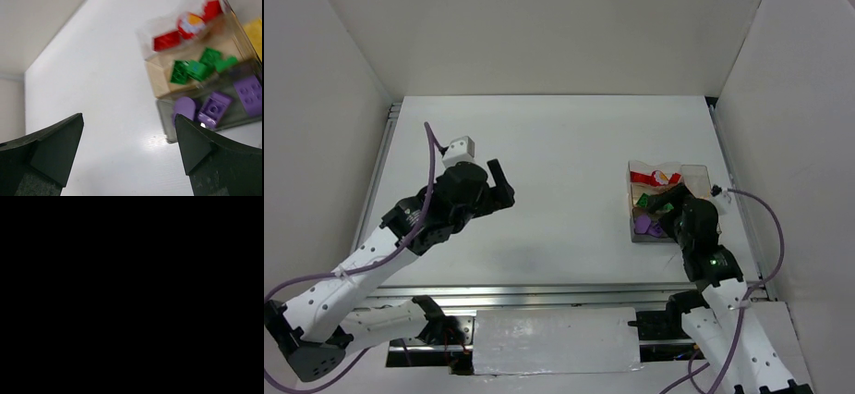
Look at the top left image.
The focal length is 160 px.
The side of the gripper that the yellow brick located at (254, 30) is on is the right.
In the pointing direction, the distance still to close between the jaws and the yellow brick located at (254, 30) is 16.1 cm.
